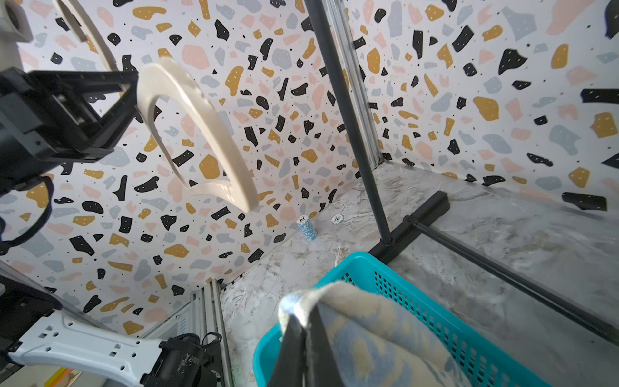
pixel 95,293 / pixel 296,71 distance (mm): 812
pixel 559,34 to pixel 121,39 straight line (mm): 828
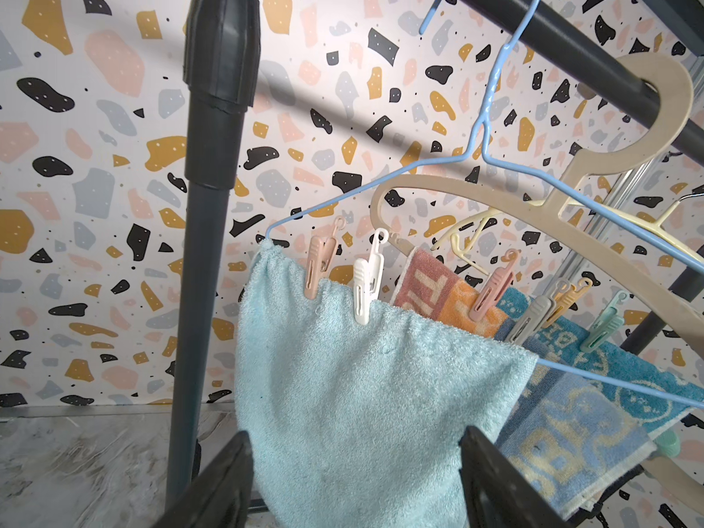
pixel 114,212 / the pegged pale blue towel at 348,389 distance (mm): 426
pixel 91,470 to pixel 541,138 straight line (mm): 986
